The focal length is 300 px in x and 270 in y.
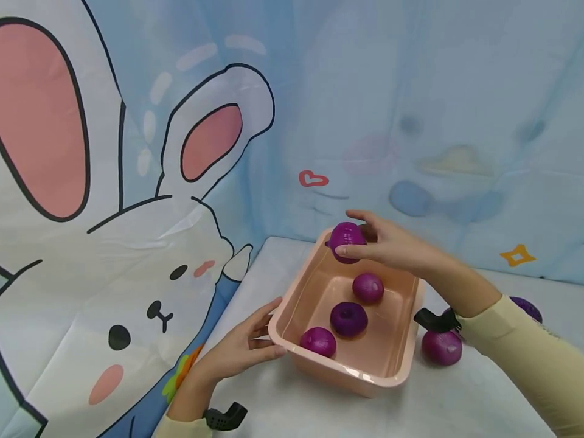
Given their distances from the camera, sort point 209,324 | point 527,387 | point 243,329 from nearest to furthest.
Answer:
point 527,387 → point 243,329 → point 209,324

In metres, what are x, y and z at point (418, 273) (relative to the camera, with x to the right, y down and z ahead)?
(0.165, 0.078, 0.392)

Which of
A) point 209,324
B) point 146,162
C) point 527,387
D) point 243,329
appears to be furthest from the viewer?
point 209,324

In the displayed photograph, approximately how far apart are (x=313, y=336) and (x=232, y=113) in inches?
20.14

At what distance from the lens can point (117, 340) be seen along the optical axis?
42.8 centimetres

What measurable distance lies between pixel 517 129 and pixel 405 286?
46.7 centimetres

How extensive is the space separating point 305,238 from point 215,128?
478mm

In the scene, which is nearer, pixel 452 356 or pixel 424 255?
pixel 424 255

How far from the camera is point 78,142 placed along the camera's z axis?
33.7cm

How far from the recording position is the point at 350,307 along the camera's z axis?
63.6 cm

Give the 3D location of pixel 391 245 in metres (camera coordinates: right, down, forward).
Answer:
(0.139, 0.041, 0.419)

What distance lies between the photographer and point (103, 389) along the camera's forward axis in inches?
15.63

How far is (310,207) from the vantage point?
0.774 meters

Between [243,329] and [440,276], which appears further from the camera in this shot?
[243,329]

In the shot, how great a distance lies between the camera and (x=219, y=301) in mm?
720

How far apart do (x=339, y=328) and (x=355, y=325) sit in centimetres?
3.3

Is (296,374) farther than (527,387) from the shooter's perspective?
Yes

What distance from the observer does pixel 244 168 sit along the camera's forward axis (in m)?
0.677

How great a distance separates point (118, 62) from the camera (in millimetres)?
370

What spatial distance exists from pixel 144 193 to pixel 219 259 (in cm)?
29.5

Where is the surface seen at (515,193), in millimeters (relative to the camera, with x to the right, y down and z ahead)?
(416, -52, 561)

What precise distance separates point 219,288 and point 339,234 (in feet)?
1.255

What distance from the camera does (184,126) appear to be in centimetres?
50.4
